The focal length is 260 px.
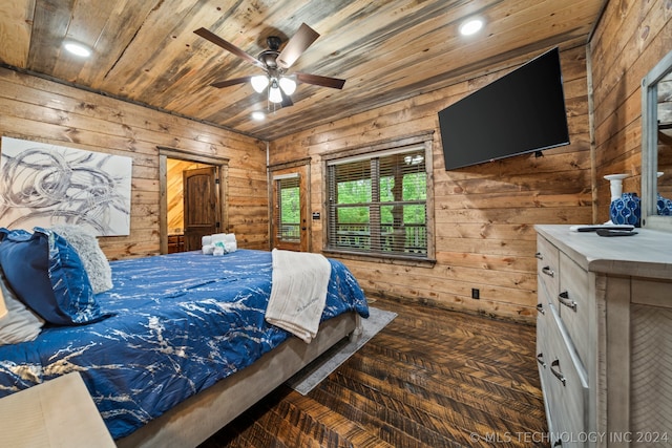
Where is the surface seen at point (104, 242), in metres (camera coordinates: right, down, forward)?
(-2.82, 0.23, 3.15)

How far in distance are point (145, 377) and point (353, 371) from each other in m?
1.36

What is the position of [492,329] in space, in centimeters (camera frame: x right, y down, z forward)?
(158, 107, 261)

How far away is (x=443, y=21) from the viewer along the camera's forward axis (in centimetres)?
211

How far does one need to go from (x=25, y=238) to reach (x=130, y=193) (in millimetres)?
2628

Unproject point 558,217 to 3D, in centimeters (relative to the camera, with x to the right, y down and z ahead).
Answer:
(220, -6, 256)

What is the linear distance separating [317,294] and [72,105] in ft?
11.7

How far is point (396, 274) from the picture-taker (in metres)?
3.61

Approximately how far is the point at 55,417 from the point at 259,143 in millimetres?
4842

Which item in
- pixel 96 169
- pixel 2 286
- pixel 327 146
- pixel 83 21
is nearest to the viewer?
pixel 2 286

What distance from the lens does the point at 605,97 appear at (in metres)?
2.10

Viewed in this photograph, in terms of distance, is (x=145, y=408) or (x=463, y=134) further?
(x=463, y=134)

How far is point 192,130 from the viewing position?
3953 millimetres

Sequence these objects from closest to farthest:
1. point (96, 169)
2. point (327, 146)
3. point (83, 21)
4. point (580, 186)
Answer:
point (83, 21) < point (580, 186) < point (96, 169) < point (327, 146)

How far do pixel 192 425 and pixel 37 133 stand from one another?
349 centimetres

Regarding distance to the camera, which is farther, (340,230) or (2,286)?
(340,230)

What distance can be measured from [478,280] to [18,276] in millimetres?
3529

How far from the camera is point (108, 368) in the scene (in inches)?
37.9

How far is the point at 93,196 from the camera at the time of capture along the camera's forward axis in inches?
120

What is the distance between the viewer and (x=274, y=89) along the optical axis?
7.93ft

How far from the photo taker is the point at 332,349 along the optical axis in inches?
88.7

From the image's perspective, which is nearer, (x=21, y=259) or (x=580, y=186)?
(x=21, y=259)

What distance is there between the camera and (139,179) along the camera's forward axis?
11.3 feet
